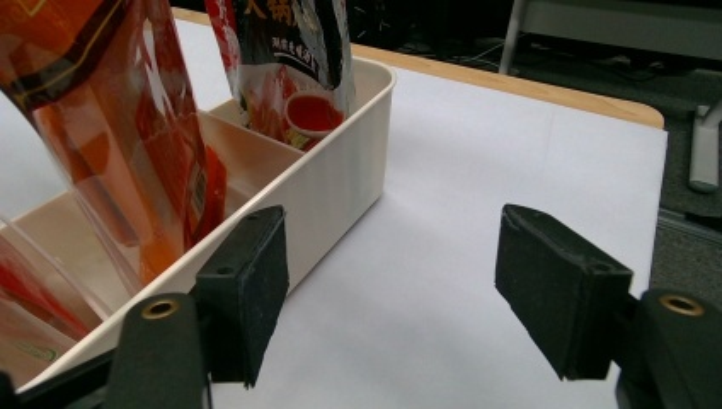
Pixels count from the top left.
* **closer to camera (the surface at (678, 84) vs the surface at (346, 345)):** The surface at (346, 345).
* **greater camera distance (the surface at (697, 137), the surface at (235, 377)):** The surface at (697, 137).
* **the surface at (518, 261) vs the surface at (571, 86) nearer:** The surface at (518, 261).
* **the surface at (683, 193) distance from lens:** 1.2 m.
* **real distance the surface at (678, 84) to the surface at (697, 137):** 0.5 m.
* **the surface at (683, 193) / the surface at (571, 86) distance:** 0.7 m.
